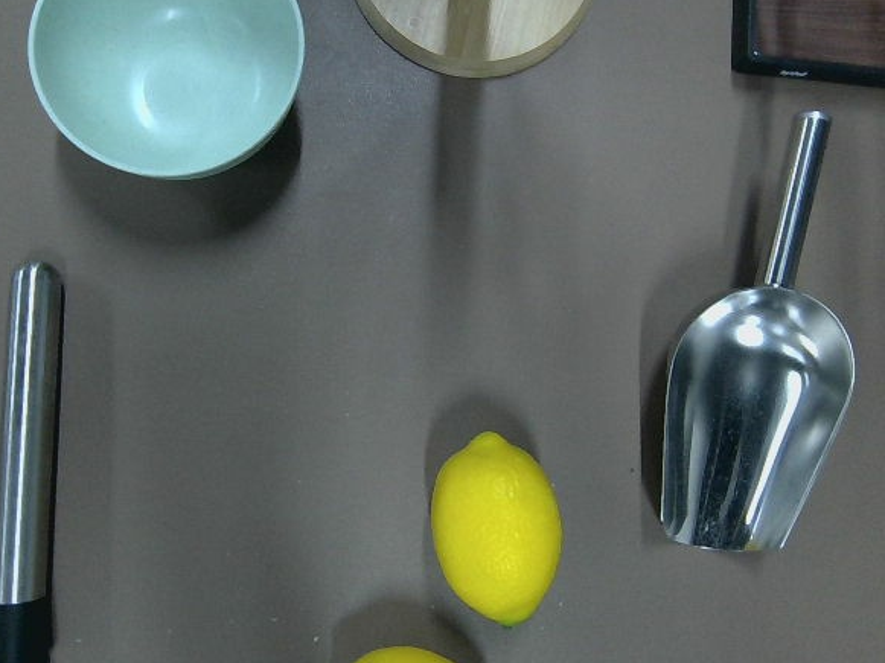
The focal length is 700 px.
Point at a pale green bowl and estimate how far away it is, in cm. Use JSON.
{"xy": [165, 46], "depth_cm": 39.5}
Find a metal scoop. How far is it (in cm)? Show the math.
Location: (760, 374)
Edges: (709, 309), (853, 373)
Size in the image = √((853 − 709)² + (373 − 309)²) = 158 px
Physical size ≈ 8.4 cm
Depth = focal length × physical size / size in the image = 700 × 8.4 / 158 = 37.2 cm
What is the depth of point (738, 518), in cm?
38.3
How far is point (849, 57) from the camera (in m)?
0.420
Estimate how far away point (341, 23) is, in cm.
41.3
